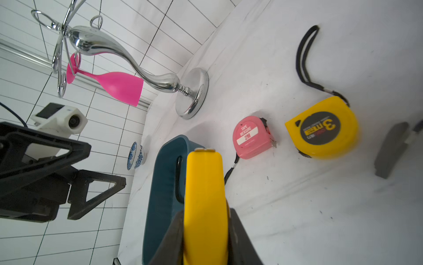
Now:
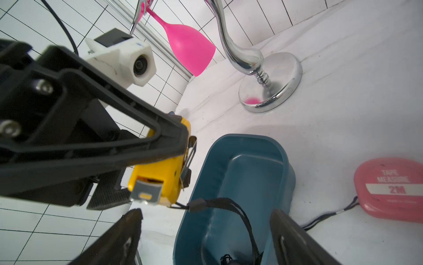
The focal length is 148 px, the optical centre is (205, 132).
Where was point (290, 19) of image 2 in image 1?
[198, 41]
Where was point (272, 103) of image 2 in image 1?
[195, 107]
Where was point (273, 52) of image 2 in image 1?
[194, 68]
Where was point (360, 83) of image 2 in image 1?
[234, 76]
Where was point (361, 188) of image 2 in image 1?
[235, 143]
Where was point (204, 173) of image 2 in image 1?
[156, 180]
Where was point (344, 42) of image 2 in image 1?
[225, 50]
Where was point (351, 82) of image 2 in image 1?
[231, 76]
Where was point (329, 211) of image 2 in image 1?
[231, 168]
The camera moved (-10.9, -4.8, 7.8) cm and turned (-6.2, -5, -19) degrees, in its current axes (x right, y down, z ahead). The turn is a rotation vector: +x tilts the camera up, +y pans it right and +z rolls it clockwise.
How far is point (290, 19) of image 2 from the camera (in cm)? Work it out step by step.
Match in image 1: (198, 41)
Lens distortion: small, but non-square pixels can throw off triangulation
Depth: about 40.3 cm
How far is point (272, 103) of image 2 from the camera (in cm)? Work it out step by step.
Match in image 1: (195, 107)
Lens distortion: small
Without the rotation = (195, 107) rotated by (6.2, 5, 19) degrees = (219, 91)
Shift in x = 219 - 272 = -53 px
Pixels from centre = 219 - 205 = 14 px
Depth = (focal length * move right - pixels from centre * move ahead) / shift = (148 * (-10.9) - 14 * 7.8) / (-53) = (-1613.2 - 109.2) / (-53) = -1722.4 / (-53) = 32.5 cm
